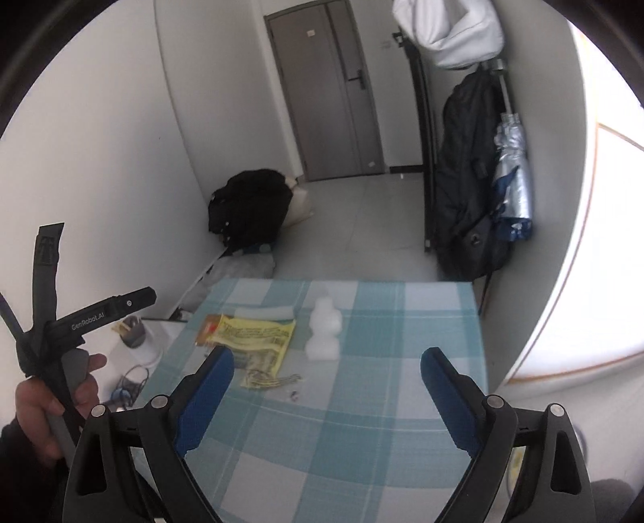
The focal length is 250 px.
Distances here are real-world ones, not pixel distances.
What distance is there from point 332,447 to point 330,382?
0.076 metres

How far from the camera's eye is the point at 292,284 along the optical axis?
15.97 inches

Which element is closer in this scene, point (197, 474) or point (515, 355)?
point (197, 474)

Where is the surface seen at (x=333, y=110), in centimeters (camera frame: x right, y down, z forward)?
(5.3, -162.4, 197.7)

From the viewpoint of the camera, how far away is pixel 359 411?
22.4 centimetres

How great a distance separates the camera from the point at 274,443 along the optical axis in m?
0.209

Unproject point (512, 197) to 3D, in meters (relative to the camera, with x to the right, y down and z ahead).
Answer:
(0.298, -0.132, 0.303)

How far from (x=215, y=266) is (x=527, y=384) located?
4.356ft

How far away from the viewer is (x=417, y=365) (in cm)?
24.8

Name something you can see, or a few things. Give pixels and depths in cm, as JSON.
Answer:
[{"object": "blue-and-white checked tablecloth", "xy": [382, 321], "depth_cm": 30.8}, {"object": "umbrella", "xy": [513, 181], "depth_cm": 29.5}, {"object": "white foam strip", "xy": [263, 313], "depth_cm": 35.4}, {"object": "black coat", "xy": [466, 181], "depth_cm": 37.7}, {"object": "yellow printed wrapper", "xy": [257, 333], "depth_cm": 32.4}]

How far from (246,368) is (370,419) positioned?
0.531 ft

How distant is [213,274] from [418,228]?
1114 mm

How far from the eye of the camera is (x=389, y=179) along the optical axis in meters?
2.122

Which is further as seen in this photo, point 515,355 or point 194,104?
point 194,104

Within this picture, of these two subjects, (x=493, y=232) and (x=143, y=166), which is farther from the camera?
(x=143, y=166)

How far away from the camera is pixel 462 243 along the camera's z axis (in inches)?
16.70

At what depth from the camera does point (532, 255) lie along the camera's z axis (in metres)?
0.335

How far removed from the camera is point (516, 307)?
411 mm
